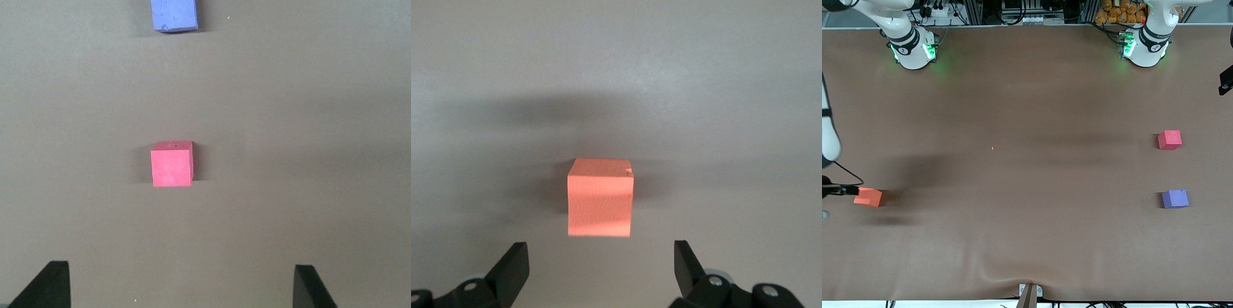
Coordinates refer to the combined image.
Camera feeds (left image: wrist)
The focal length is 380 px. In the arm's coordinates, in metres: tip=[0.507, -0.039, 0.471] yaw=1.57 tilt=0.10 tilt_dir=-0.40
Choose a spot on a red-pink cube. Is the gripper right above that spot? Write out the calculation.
Red-pink cube: at (172, 164)
Where the gripper would land: (210, 128)
Gap right in the image ≈ -0.060 m
Gap up in the image ≈ -0.047 m
Image right, in the arm's axes = (cos(yaw), sin(yaw)) = (cos(1.57), sin(1.57)) = (0.001, 1.000)
Image up, in the arm's axes = (-sin(yaw), cos(yaw)) = (-1.000, 0.001)
Move = gap right * image right + gap up * image up = -0.060 * (0.001, 1.000) + (-0.047) * (-1.000, 0.001) = (0.047, -0.060) m
Goal = tip + move = (0.507, -0.039) + (0.047, -0.060) = (0.554, -0.099) m
Length of the move = sqrt(0.047^2 + (-0.060)^2) = 0.076 m
Lined up (within 0.02 m)? 0.076 >= 0.02, so no
